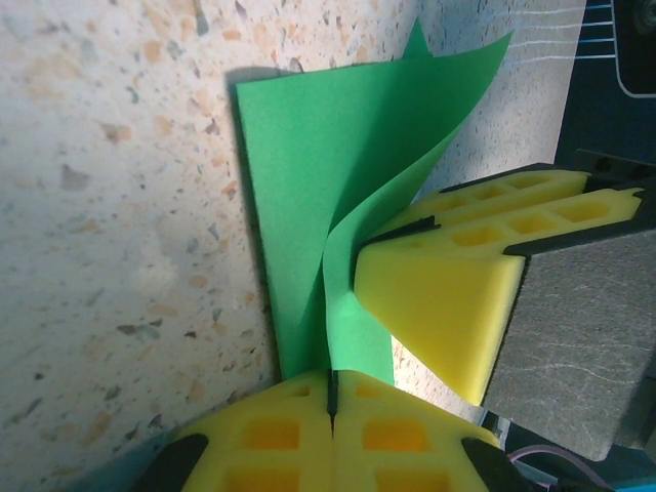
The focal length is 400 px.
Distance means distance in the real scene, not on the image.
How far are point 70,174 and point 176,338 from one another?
29 mm

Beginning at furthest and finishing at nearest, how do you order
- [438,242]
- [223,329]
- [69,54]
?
[438,242], [223,329], [69,54]

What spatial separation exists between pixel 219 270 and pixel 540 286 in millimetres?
59

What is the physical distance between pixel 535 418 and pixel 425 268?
0.04 metres

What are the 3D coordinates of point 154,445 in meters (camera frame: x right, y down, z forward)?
(-0.027, 0.031, 0.062)

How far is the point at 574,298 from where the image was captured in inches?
2.97

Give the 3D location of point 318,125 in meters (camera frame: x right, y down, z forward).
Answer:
(-0.002, -0.023, 0.077)

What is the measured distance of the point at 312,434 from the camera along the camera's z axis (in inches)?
2.47

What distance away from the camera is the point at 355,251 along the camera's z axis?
3.91 inches

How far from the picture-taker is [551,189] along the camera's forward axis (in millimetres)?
105

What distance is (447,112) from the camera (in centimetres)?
11.8

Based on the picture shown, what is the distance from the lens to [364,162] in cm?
9.2

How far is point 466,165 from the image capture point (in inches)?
6.85

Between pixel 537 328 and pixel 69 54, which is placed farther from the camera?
pixel 537 328

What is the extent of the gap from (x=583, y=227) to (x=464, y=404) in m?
0.26

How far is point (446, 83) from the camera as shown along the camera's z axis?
115mm

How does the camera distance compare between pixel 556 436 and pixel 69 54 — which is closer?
pixel 69 54

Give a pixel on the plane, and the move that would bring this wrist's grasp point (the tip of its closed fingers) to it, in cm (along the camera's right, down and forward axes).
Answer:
[308, 174], offset (-0.5, -4.8, -1.5)
